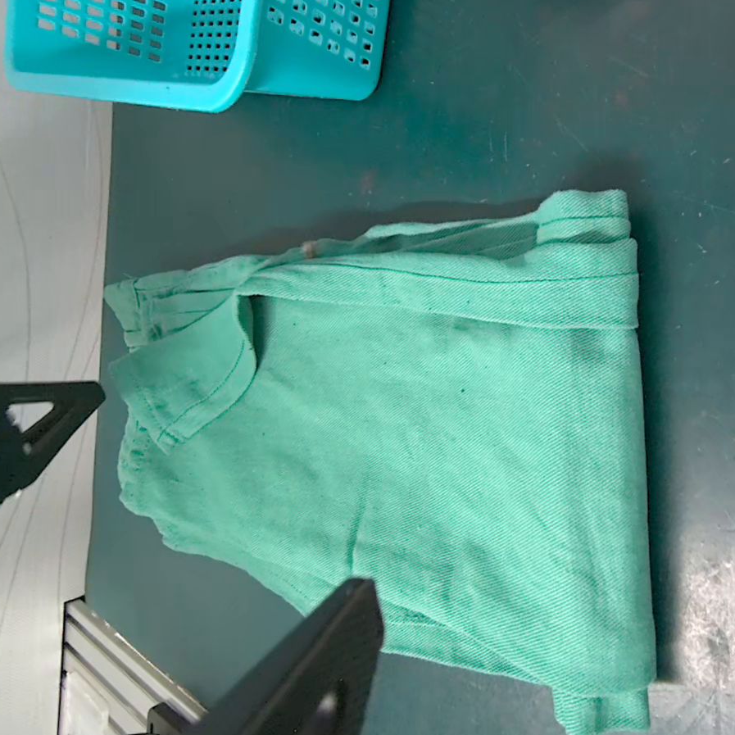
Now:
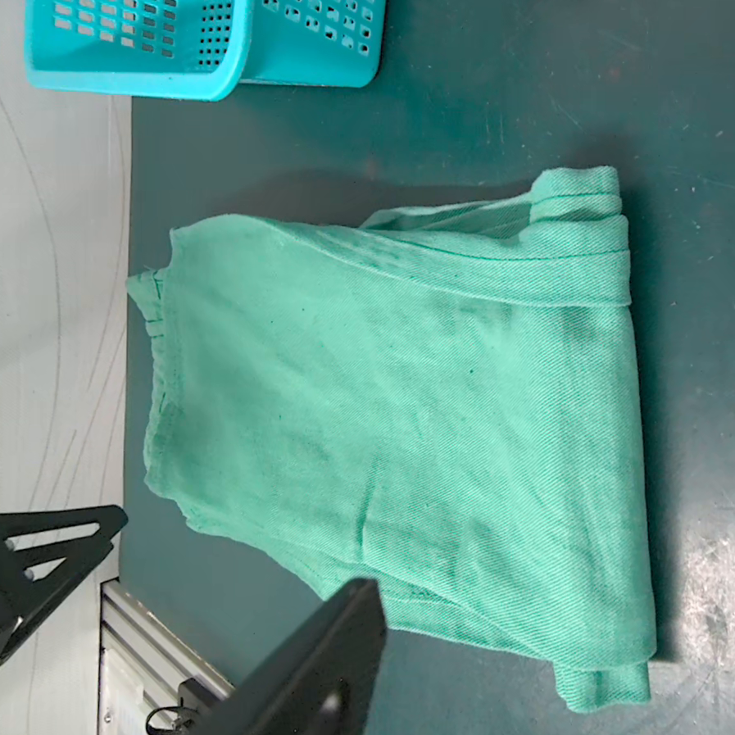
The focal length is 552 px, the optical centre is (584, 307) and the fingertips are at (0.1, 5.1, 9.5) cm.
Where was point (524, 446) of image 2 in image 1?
[525, 468]
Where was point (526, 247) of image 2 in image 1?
[535, 268]
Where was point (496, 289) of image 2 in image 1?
[504, 310]
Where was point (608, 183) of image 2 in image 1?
[618, 207]
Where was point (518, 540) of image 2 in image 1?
[516, 563]
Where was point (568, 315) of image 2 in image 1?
[577, 336]
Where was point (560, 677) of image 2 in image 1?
[558, 703]
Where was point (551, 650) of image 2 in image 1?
[551, 675]
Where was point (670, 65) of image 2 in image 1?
[678, 92]
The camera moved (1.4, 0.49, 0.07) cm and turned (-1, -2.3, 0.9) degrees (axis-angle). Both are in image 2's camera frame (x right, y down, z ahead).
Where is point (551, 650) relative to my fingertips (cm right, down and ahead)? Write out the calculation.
Same point in image 1: (551, 675)
Lens distortion: small
With the camera's turn undone = (551, 675) rotated by (1, 2.3, -0.9) degrees = (579, 661)
Shift in x = 579 - 551 = 28 px
Pixels from centre = 579 - 584 = -5 px
Depth = (focal length × move right - pixels from centre × move ahead) / shift = (552 × 1.4 - (-5) × 0.07) / 28 = (772.8 - (-0.35)) / 28 = 773.15 / 28 = 27.6 cm
Right of the camera ≈ -1.7 cm
Down from the camera ≈ 16.0 cm
Offset = (right, down, depth) - fingertips = (-1.7, 16.0, 27.6) - (0.1, 5.1, 9.5) = (-1.8, 10.9, 18.1) cm
Would closing now pinch that exact spot? no
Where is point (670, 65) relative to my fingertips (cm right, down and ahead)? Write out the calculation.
Same point in image 1: (678, 92)
Lens distortion: small
With the camera's turn undone = (678, 92) rotated by (1, 2.3, -0.9) degrees = (698, 77)
Shift in x = 698 - 670 = 28 px
Pixels from centre = 698 - 584 = 114 px
Depth = (focal length × move right - pixels from centre × move ahead) / shift = (552 × 1.4 - 114 × 0.07) / 28 = (772.8 - 7.98) / 28 = 764.82 / 28 = 27.3 cm
Right of the camera ≈ 4.2 cm
Down from the camera ≈ -11.1 cm
Offset = (right, down, depth) - fingertips = (4.2, -11.1, 27.3) - (0.1, 5.1, 9.5) = (4.1, -16.2, 17.8) cm
Would closing now pinch that exact spot? no
